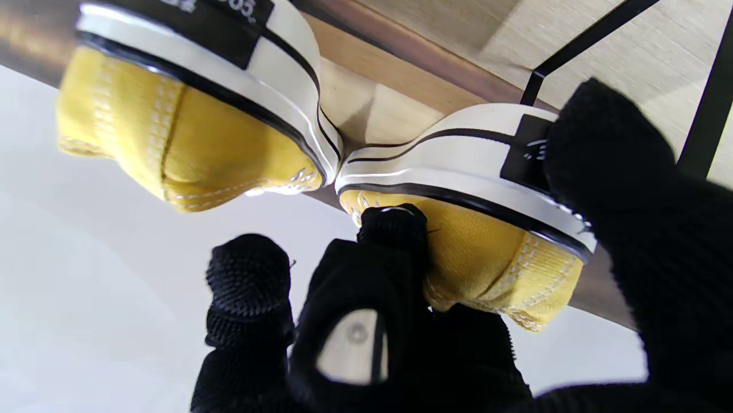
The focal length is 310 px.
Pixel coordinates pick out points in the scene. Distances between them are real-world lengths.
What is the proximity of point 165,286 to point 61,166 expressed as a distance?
0.140 metres

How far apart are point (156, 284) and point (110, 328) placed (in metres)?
0.052

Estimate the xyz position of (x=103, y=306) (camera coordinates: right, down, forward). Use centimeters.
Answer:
(-23.9, 9.0, 27.2)

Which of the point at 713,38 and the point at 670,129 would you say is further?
the point at 670,129

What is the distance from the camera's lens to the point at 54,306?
265 millimetres

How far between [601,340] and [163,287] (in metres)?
0.464

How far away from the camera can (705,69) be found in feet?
0.740

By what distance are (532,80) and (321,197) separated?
0.789 feet

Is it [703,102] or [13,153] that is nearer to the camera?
[703,102]

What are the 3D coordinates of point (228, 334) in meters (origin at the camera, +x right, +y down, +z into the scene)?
(-0.043, 0.038, 0.091)

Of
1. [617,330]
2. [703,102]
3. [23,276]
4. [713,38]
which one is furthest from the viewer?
[617,330]

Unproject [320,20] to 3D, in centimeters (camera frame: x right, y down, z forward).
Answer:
(-5.6, -19.2, 32.8)

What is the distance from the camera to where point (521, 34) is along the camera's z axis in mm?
267

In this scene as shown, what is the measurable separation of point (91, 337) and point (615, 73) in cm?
50.7

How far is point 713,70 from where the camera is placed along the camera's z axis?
134 millimetres

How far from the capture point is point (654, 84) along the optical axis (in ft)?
0.848

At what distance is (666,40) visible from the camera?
0.714 feet

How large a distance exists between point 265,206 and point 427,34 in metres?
0.233

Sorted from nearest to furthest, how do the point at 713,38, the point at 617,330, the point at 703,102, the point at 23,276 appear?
1. the point at 703,102
2. the point at 713,38
3. the point at 23,276
4. the point at 617,330

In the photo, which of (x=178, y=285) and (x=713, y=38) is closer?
(x=713, y=38)

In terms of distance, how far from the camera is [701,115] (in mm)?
131

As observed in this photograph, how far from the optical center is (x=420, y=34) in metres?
0.317

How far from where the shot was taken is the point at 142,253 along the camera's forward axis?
280 millimetres
